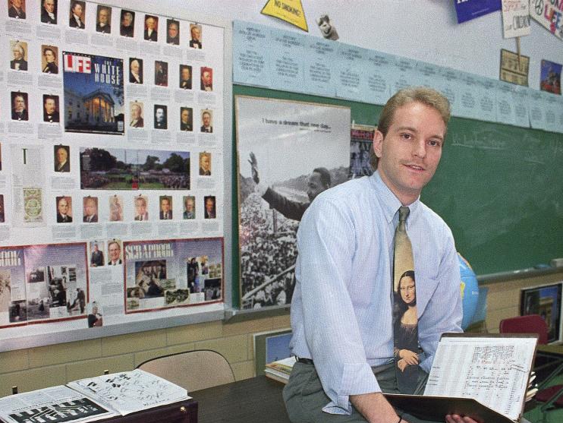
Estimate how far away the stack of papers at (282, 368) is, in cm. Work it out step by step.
Opposite edges: (292, 356), (282, 383)
True size ≈ 9.9 cm
Apparent size = √((292 − 282)² + (383 − 356)²) = 29 px
Focal length ≈ 620 px
Depth = focal length × true size ÷ apparent size = 620 × 9.9 ÷ 29 = 211.7 cm
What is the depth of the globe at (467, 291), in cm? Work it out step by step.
Opposite edges: (462, 256), (466, 329)
True size ≈ 33.6 cm
Apparent size = √((466 − 462)² + (329 − 256)²) = 73 px
Depth = focal length × true size ÷ apparent size = 620 × 33.6 ÷ 73 = 285.4 cm
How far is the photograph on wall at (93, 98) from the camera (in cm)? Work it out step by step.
Opposite edges: (93, 55), (93, 133)
True size ≈ 29.9 cm
Apparent size = 133 − 55 = 78 px
Depth = focal length × true size ÷ apparent size = 620 × 29.9 ÷ 78 = 237.7 cm
